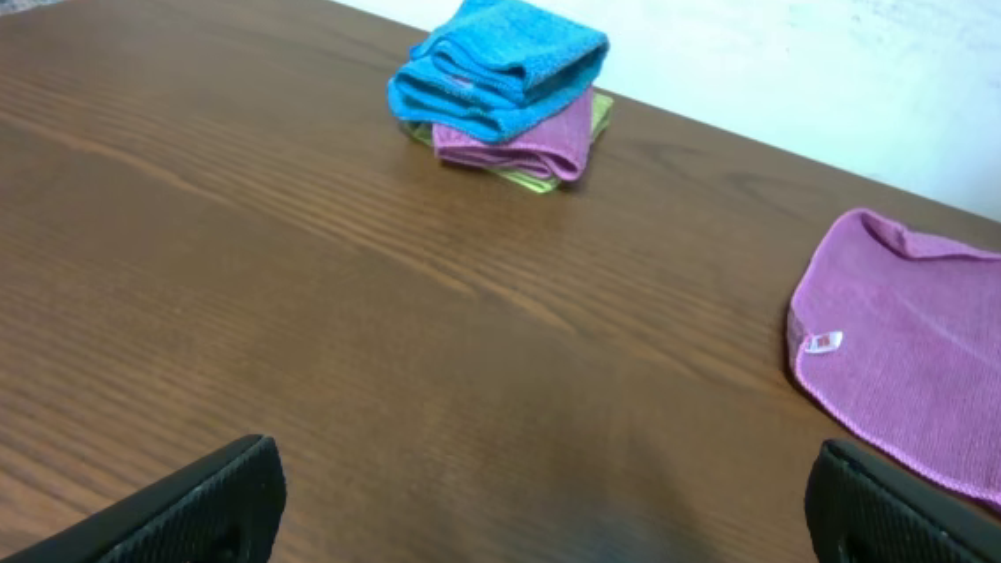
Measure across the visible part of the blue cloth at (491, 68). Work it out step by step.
Real size ≈ 12.9 cm
Edges: (415, 47), (582, 93)
Apparent size = √((582 − 415)² + (93 − 47)²) = 173 px
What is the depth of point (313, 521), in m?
0.221
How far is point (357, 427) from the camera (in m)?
0.254
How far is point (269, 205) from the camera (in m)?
0.352
